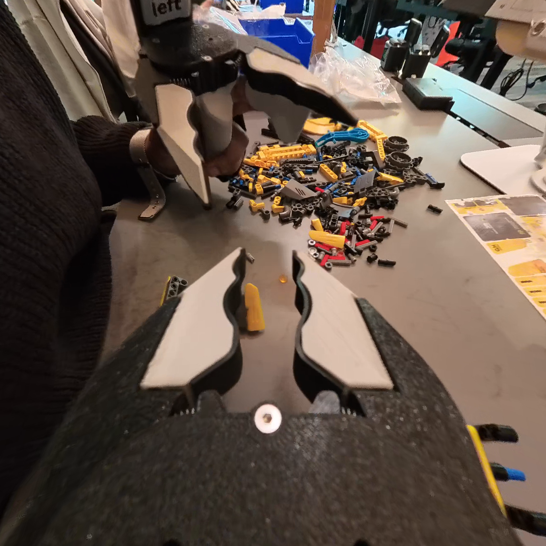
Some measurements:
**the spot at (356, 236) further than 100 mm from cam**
yes

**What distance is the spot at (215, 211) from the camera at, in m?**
0.283

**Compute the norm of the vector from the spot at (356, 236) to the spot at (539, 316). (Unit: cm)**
16.5

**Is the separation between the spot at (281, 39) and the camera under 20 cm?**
no

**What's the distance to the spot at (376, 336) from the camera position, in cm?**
7.7

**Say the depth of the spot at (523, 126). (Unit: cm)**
41.7

